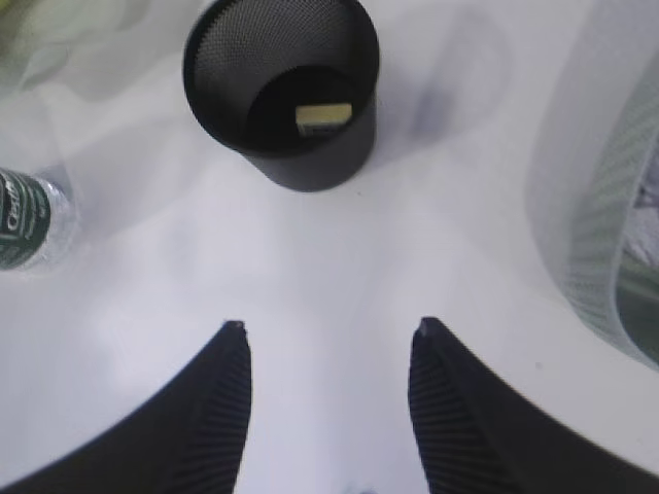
Question: Answer this for the image: the pale eraser seen at (324, 115) closer to the camera than the basket wall seen at (608, 206)? Answer yes or no.
Answer: no

Question: between the spot at pixel (332, 14) and the spot at pixel (92, 132) which is further from camera
Answer: spot at pixel (92, 132)

Question: How much more depth does the bottle seen at (26, 211) have than the spot at pixel (232, 414) in metres? Leave out the unit.
Answer: 0.173

Question: Check which of the pen holder seen at (280, 93) and the spot at pixel (607, 274) is farther from the camera.
Answer: pen holder seen at (280, 93)

Question: Camera-to-spot at pixel (431, 77) range in metres? Leave out the unit.
Answer: 0.305

Question: What's the z-distance of the spot at pixel (584, 187) from the camera in metres? Leave out the unit.
Answer: 0.289

Question: How far into the scene is the spot at pixel (514, 69), counting from the camera in metres? Leave out the unit.
Answer: 0.300

Question: what is distance between the pen holder seen at (280, 93) and the pale eraser seen at (324, 115)
I need it in metres. Leave out the unit.
Answer: 0.043

